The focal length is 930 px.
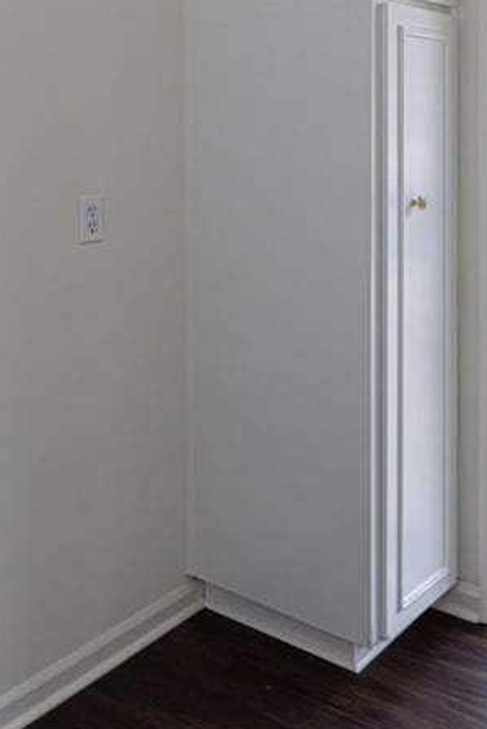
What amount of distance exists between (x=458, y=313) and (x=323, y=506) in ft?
2.12

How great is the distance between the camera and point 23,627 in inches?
91.8

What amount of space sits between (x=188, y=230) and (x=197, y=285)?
157 mm

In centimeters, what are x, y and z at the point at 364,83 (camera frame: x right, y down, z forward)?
(29, -67, 212)

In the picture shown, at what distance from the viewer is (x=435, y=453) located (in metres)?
2.56

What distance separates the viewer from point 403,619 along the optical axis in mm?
2501

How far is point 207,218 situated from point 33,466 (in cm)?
78

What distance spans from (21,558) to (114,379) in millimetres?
471

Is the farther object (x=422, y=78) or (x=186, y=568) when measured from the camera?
(x=186, y=568)

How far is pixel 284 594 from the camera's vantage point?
257 cm

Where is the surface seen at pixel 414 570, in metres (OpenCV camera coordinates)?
(0.45, 0.52, 2.52)

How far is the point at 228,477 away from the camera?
2624mm

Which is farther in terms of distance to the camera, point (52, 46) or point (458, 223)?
point (458, 223)

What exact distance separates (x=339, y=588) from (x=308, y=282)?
0.77 metres

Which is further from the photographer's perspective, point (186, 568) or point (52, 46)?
point (186, 568)

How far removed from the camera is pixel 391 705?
7.76ft

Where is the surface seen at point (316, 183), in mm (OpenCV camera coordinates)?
(182, -450, 2262)

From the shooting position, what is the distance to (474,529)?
2667 millimetres

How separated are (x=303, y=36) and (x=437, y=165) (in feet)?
1.64

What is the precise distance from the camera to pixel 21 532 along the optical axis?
229cm

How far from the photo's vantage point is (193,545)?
2.75m
